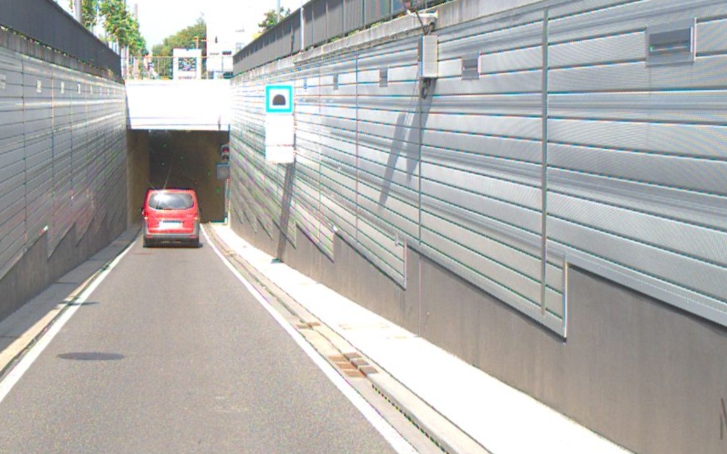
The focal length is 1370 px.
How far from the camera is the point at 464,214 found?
43.8ft

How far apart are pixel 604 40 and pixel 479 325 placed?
166 inches

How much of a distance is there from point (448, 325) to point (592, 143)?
497 cm

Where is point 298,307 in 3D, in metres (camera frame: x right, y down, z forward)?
(-0.95, 1.10, 19.83)

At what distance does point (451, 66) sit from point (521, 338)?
3499mm

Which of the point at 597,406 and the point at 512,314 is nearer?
the point at 597,406

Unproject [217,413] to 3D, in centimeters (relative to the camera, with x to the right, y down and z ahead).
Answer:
(-107, 130, 997)

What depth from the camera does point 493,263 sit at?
12156 millimetres

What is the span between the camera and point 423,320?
1549 cm

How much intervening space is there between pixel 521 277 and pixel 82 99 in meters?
22.6

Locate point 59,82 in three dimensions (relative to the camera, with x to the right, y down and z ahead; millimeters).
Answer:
(-5780, -2617, 25700)

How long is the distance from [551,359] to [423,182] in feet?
16.9

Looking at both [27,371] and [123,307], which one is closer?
[27,371]

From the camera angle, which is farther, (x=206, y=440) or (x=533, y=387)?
(x=533, y=387)

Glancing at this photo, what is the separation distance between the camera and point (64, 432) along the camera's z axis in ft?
29.6

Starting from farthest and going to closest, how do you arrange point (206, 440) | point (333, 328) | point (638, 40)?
point (333, 328) → point (206, 440) → point (638, 40)

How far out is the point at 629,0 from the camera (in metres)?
8.56

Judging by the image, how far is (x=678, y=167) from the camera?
7.80 m

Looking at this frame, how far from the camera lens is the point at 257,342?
15.0 metres

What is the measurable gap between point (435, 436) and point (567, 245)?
170 cm

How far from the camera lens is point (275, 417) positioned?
32.8 feet

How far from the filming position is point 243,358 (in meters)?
13.6

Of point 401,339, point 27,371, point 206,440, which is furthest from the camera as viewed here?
point 401,339
